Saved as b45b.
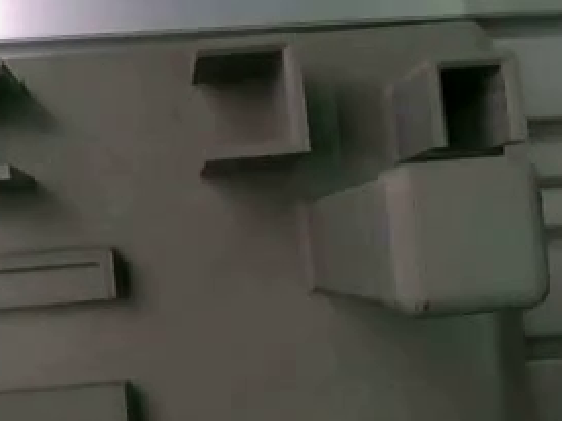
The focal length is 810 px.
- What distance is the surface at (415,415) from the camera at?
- 0.296 metres
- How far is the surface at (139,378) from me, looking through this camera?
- 0.282 metres
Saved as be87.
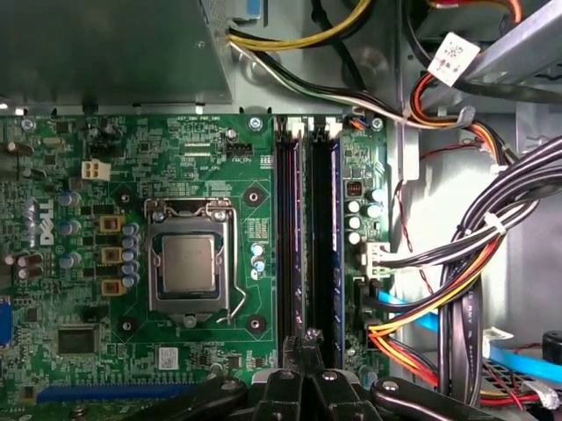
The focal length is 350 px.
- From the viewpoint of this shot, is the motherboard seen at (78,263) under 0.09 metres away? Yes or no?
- no
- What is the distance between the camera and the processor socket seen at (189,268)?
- 0.199 metres
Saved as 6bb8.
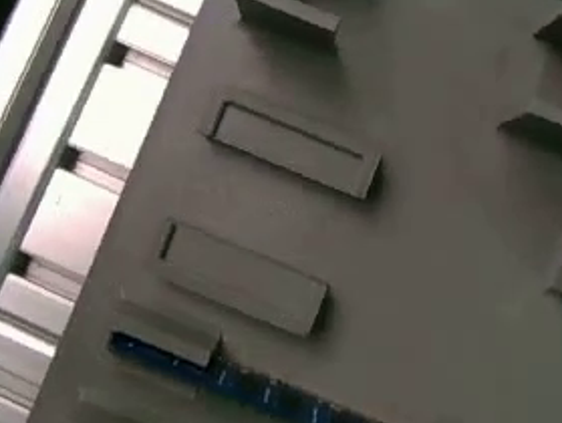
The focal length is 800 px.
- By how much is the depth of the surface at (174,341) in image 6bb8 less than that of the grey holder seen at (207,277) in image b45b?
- 0.038 metres
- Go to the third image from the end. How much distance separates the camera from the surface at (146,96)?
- 0.287 metres
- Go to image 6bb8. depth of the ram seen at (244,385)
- 0.256 metres
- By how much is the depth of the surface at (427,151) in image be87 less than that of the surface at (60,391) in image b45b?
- 0.045 metres
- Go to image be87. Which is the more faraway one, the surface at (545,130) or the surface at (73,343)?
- the surface at (73,343)
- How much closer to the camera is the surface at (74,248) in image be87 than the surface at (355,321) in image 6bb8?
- 0.066 metres
